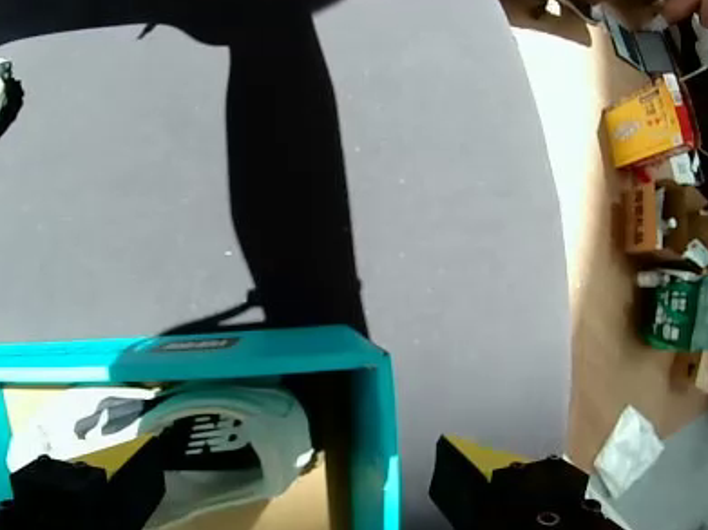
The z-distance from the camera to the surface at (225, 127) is 31 cm.
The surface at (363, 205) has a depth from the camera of 32 cm.
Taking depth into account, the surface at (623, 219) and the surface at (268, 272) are 151 cm apart.
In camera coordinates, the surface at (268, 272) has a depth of 31 cm.
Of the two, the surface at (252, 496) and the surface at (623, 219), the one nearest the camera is the surface at (252, 496).
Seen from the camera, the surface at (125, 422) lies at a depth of 21 cm.
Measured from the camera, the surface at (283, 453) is 20 cm away.
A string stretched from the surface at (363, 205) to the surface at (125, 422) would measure 25 cm.
